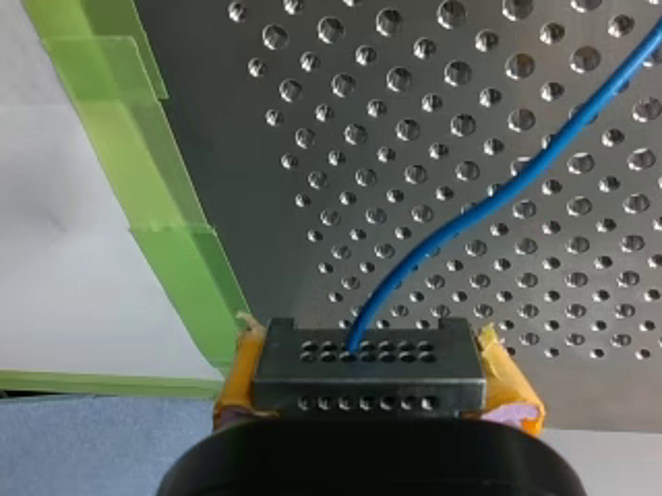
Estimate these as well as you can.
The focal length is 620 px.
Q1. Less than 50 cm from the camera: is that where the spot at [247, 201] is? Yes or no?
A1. Yes.

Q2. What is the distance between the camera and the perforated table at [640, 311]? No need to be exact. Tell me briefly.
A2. It's roughly 27 cm from the lens.

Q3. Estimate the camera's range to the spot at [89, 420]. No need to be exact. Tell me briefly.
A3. Roughly 45 cm.

